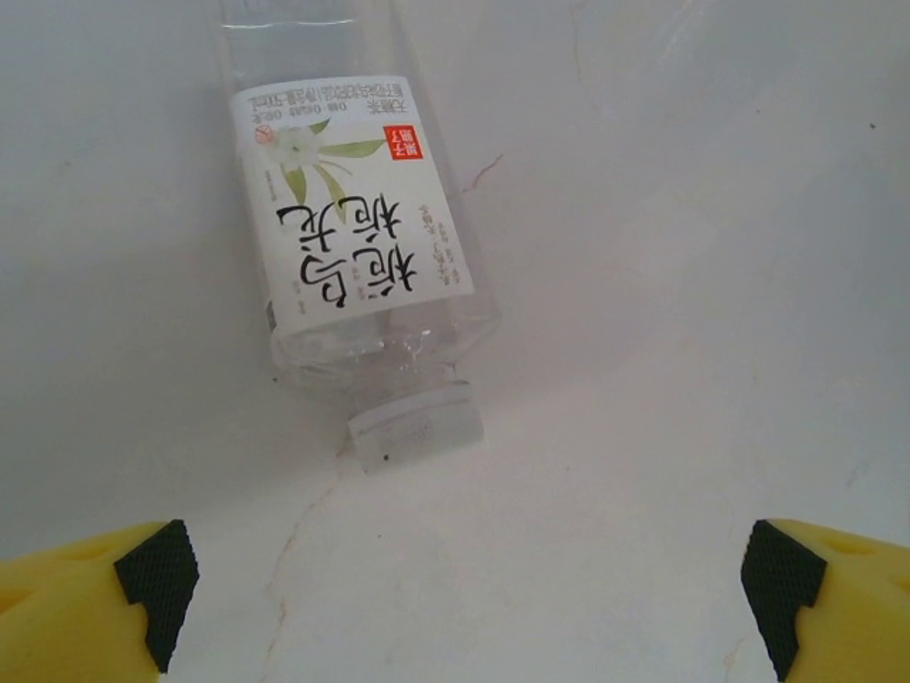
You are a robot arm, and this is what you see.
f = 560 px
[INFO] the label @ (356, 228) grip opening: 5.9 cm
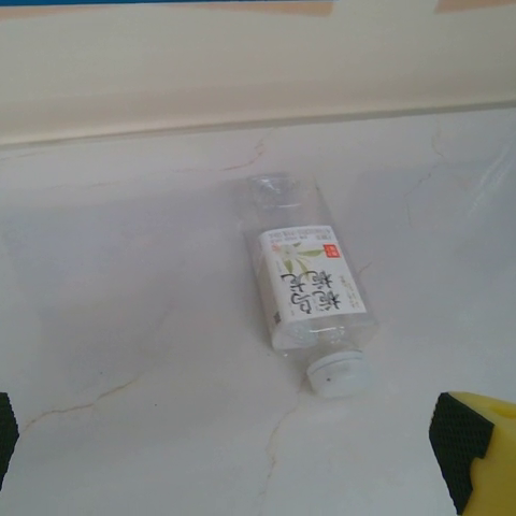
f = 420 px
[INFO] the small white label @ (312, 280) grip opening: 6.0 cm
